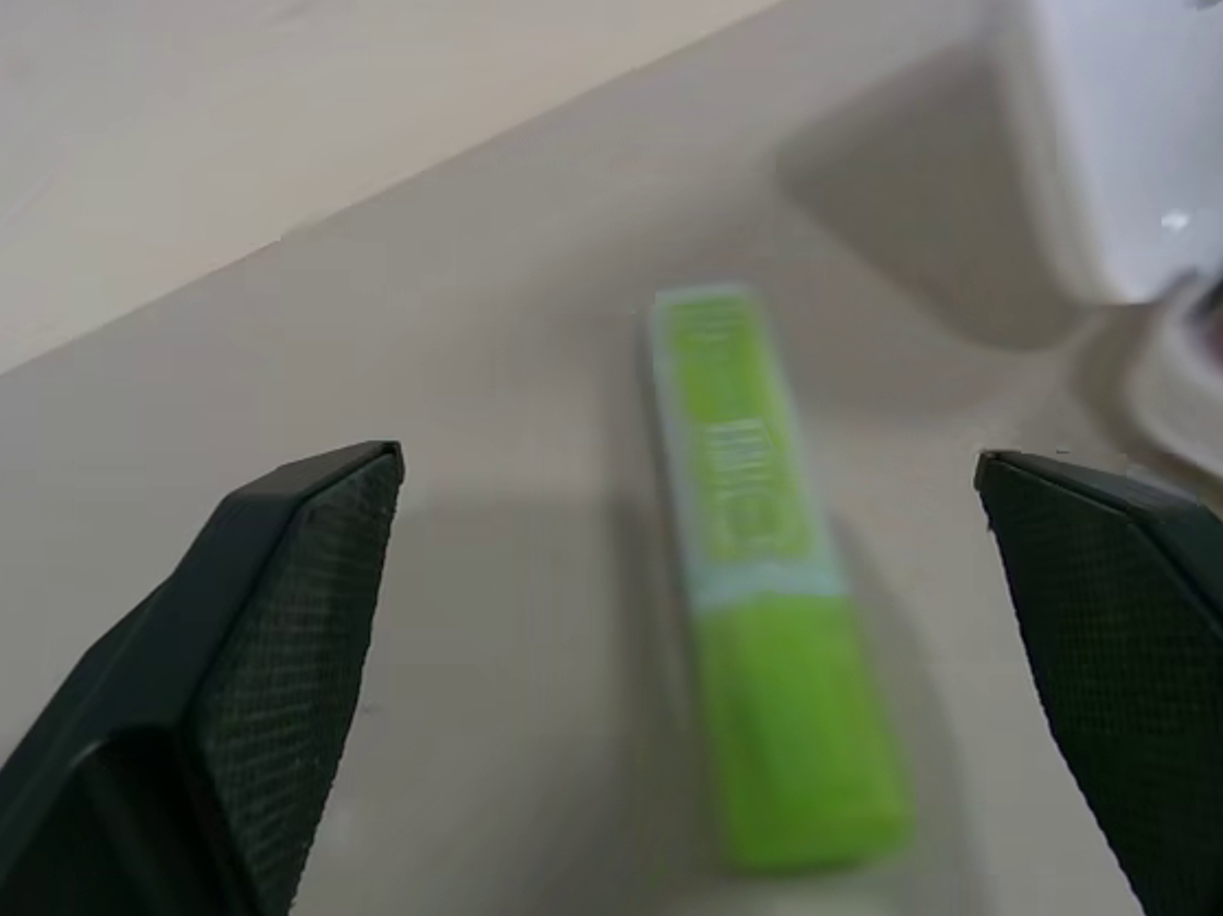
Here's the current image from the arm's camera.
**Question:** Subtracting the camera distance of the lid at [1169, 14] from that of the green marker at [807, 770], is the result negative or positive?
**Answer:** negative

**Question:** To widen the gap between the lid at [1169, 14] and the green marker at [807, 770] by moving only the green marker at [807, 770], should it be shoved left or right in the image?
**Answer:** left

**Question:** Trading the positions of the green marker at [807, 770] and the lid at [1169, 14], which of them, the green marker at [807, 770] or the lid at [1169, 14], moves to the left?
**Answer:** the lid

